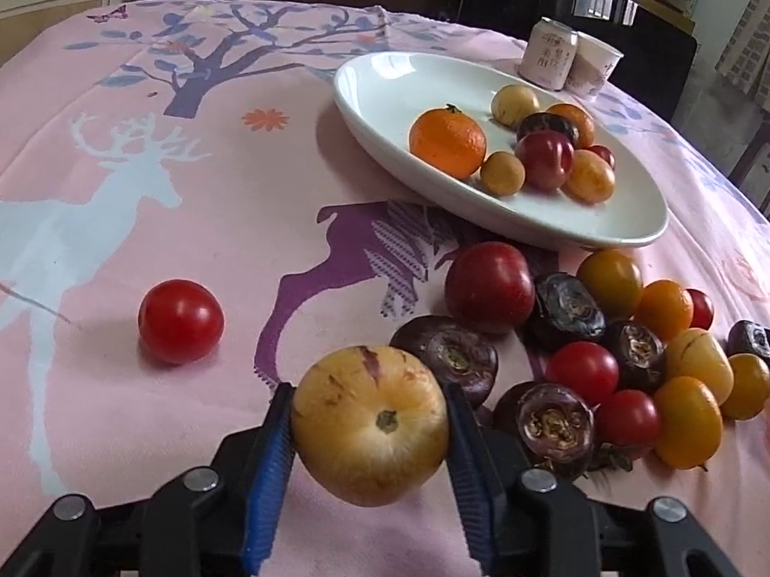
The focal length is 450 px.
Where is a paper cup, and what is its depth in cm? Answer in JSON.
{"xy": [594, 62], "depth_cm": 48.6}
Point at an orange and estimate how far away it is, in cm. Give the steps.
Pixel: (448, 141)
Endpoints: (416, 119), (483, 161)
Apparent span = sqrt((483 - 416)^2 + (161 - 119)^2) = 79 px
Physical span: about 4.5 cm
Distance from the camera = focal length * physical span / apparent span = 450 * 4.5 / 79 = 25.6 cm
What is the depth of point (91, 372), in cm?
13.5
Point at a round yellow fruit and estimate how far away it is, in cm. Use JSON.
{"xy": [694, 353], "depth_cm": 16.5}
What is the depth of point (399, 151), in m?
0.21
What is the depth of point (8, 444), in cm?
10.4
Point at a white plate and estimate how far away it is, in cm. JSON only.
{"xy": [380, 91], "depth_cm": 31.6}
